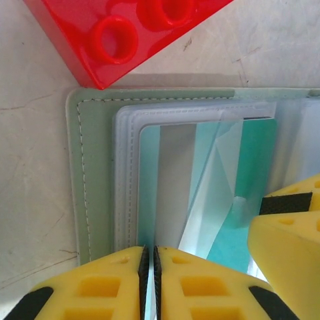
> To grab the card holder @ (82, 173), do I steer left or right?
left
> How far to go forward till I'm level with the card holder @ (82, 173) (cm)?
approx. 0.5 cm
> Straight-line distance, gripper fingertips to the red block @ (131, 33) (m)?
approx. 0.073 m
